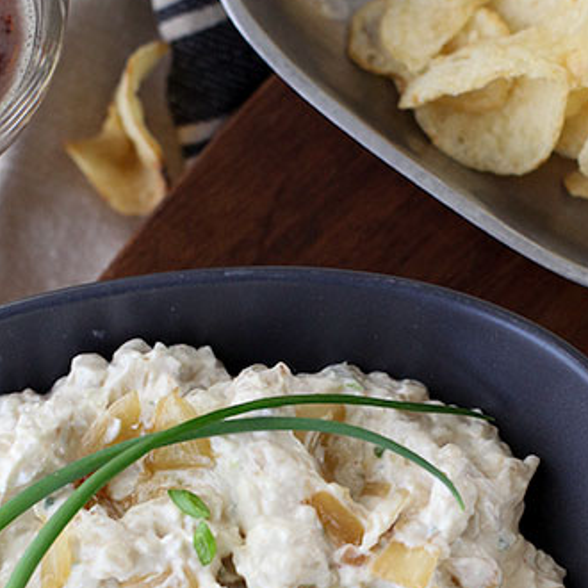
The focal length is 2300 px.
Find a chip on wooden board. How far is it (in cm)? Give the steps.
Location: (127, 145)
Opposite edges: (120, 212), (139, 47)
Apparent size = sqrt((139 - 120)^2 + (212 - 47)^2) = 166 px
Real size ≈ 4.1 cm
Depth = focal length * real size / apparent size = 2300 * 4.1 / 166 = 56.8 cm
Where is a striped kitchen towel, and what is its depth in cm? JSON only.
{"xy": [102, 31], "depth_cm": 57.9}
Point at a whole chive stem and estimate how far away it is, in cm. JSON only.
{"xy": [107, 453], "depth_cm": 43.9}
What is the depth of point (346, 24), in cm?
55.4
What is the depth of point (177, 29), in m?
0.559
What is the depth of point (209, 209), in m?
0.530
